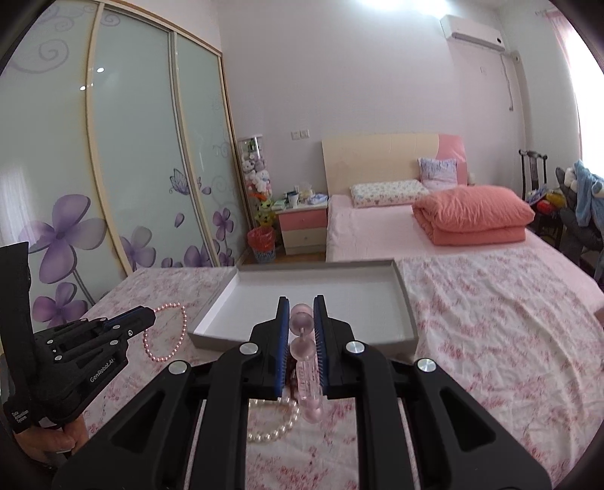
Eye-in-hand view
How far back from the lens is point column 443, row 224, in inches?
Around 39.5 inches.
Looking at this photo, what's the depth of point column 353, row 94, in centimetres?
Around 186.2 centimetres.
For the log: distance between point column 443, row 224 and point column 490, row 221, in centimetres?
Around 28.8 centimetres.
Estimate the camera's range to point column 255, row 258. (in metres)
Around 2.263 metres.
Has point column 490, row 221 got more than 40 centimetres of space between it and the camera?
Yes.
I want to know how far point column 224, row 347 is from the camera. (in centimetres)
Around 29.6 centimetres.
